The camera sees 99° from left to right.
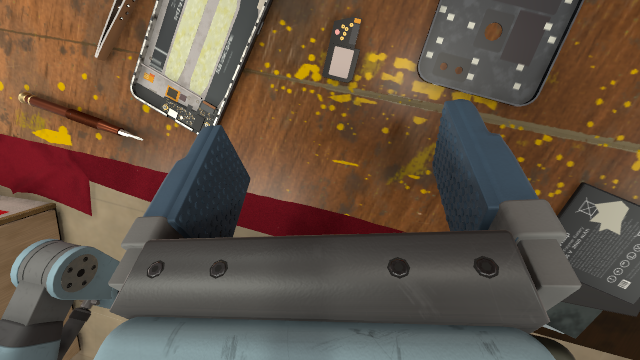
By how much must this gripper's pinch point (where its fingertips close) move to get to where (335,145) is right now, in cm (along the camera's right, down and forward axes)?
(0.6, -0.9, 7.1)

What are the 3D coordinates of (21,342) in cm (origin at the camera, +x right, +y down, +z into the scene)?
(-64.8, 35.3, 59.5)

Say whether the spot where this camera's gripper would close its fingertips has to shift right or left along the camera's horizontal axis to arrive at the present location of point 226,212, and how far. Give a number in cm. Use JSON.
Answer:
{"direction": "left", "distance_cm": 4.8}

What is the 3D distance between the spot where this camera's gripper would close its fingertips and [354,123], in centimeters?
7.3

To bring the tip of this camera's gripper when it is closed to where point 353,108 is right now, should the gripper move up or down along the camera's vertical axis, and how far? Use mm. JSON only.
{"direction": "up", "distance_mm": 34}

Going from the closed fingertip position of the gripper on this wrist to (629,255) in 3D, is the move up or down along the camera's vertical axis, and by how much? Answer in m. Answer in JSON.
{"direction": "down", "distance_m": 0.068}

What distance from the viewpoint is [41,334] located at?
2.081ft

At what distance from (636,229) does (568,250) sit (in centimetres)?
4.1

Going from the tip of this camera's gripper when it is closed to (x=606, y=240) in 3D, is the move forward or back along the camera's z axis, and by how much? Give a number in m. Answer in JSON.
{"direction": "forward", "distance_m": 0.057}

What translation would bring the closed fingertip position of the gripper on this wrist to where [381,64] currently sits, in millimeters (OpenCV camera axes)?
(36, -61, 54)

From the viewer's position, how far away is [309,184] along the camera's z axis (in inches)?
8.35

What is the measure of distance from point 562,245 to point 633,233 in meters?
0.04

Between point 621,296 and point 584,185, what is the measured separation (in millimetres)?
89

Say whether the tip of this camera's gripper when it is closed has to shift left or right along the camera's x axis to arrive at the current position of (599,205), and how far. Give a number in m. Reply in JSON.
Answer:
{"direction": "right", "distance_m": 0.180}

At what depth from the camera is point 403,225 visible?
0.686 feet

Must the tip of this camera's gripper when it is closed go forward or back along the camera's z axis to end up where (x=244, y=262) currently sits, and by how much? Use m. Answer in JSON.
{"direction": "back", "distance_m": 0.062}

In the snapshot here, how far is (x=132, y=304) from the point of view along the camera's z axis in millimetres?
66

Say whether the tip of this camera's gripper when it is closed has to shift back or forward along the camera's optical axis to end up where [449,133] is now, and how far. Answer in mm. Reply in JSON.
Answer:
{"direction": "back", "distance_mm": 26}

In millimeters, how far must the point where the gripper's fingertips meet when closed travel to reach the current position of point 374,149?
76

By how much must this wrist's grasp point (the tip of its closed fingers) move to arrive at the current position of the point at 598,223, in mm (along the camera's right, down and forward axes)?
(183, 46, 55)
